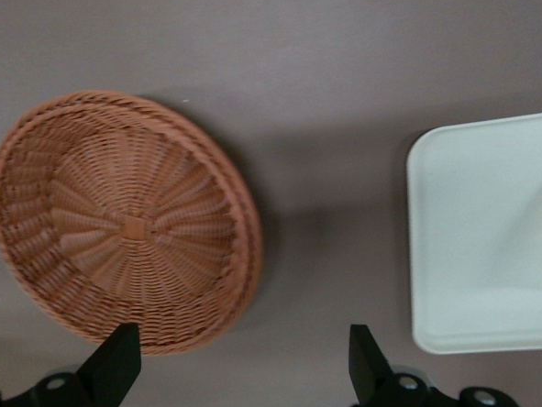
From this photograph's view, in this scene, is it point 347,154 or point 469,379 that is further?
point 469,379

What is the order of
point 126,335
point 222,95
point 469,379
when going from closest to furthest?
point 126,335 < point 222,95 < point 469,379

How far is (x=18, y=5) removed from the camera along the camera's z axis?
0.356 m

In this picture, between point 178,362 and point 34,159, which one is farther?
point 178,362

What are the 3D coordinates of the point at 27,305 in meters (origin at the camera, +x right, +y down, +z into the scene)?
(-0.329, 0.139, 0.477)

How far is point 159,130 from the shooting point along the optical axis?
1.062 feet

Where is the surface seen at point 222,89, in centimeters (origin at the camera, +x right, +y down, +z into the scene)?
(-4.8, -11.4, 35.8)

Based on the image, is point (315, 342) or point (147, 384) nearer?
point (315, 342)

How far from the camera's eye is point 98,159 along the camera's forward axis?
1.267ft

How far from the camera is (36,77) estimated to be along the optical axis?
37.7 centimetres

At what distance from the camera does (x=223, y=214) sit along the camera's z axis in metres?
0.386

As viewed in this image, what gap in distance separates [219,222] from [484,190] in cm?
27.6

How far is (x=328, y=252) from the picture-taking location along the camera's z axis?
1.313 feet

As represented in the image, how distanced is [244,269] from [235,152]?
0.122 meters

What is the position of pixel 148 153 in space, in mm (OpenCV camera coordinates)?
(-129, -52, 375)

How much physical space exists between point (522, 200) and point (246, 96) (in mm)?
297

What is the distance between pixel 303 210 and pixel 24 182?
0.980 feet

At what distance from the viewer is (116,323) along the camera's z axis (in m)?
0.427

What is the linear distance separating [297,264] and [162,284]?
6.45 inches

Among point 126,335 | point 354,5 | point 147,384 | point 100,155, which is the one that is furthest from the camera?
point 147,384

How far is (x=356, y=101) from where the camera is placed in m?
0.347

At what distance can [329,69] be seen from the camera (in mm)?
341

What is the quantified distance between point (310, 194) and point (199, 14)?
8.10 inches
